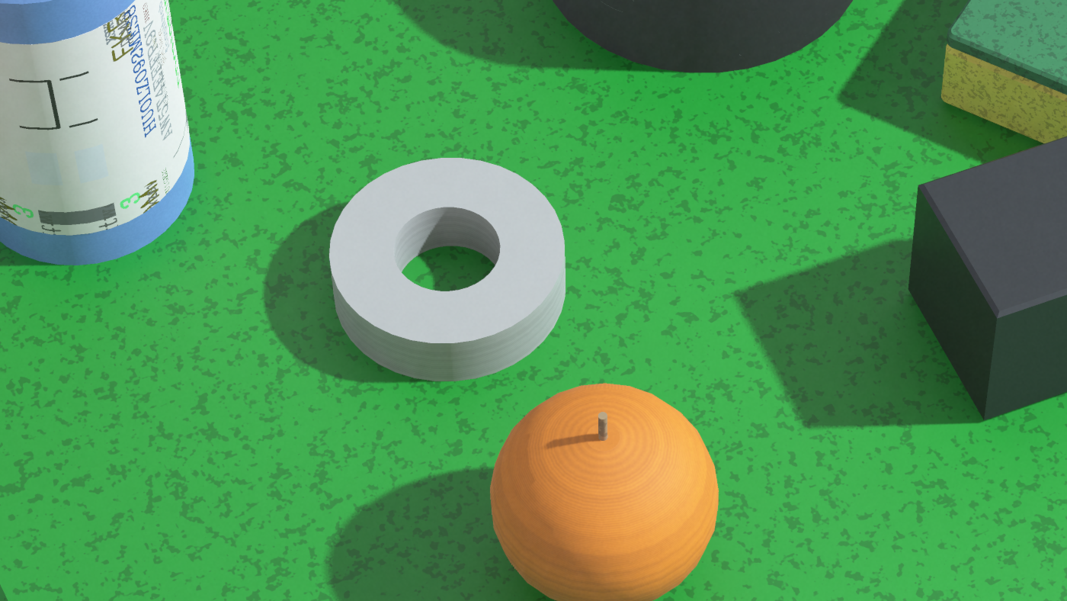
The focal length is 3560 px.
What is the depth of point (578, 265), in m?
1.085
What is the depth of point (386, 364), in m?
1.062
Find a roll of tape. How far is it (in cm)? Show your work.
Position in the image: (457, 318)
Opposite edges: (331, 269), (565, 269)
Apparent size = 565 - 331 = 234 px
Real size ≈ 7.0 cm
Depth = focal length * real size / apparent size = 3560 * 7.0 / 234 = 106.5 cm
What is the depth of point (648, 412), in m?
0.983
